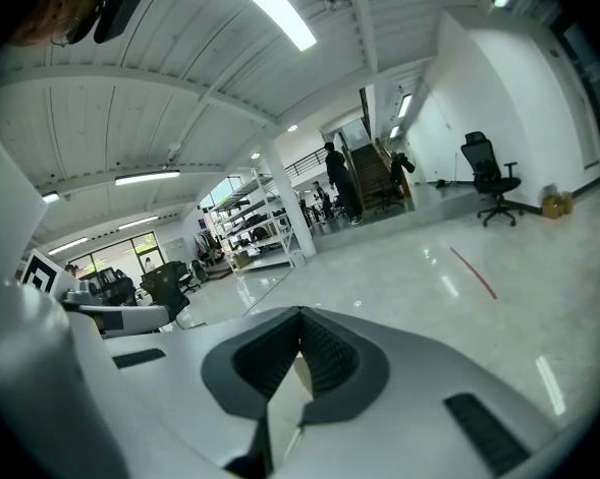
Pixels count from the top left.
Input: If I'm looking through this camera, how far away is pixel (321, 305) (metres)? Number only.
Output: 1.41
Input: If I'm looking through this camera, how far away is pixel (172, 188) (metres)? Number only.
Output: 3.33
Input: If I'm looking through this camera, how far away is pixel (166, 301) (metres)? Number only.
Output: 1.31
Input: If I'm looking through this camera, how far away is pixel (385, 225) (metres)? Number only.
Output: 2.39
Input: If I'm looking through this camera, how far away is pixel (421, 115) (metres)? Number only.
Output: 2.62
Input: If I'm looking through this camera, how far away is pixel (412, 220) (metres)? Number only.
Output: 2.16
